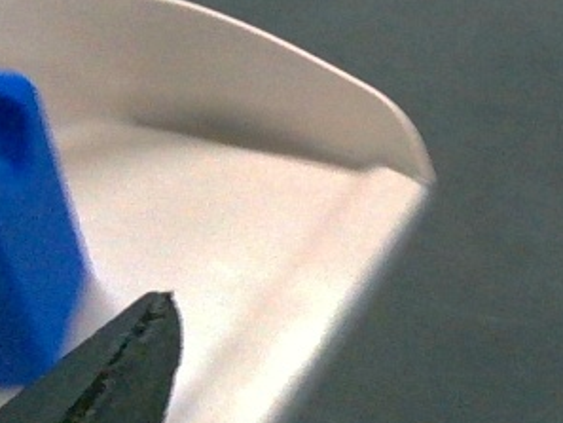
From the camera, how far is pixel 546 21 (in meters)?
0.72

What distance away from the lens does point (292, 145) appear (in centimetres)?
29.2

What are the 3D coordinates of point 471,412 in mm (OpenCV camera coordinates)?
(101, 108, 409)

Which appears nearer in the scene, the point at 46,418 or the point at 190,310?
the point at 46,418

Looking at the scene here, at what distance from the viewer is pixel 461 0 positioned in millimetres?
738

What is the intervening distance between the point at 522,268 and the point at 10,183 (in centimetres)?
36.1

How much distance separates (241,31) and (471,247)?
278mm

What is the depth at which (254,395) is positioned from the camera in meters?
0.22

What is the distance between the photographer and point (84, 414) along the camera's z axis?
83 millimetres

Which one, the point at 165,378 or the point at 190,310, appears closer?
the point at 165,378

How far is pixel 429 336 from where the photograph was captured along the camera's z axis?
1.459 ft

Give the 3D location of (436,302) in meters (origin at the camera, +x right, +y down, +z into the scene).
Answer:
(0.094, 0.055, 0.462)

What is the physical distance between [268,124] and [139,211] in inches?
2.19

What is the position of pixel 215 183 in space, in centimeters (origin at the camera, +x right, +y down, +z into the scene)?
(-2.4, -1.1, 28.6)

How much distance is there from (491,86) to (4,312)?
1.672ft

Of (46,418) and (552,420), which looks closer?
(46,418)

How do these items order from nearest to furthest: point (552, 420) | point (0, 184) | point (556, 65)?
1. point (0, 184)
2. point (552, 420)
3. point (556, 65)

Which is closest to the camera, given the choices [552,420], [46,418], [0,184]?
[46,418]

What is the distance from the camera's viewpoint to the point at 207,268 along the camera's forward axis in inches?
10.35

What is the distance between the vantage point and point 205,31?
27.7cm

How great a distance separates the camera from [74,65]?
28.8cm

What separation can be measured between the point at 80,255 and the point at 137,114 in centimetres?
7.2

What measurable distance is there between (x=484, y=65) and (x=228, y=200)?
0.44m
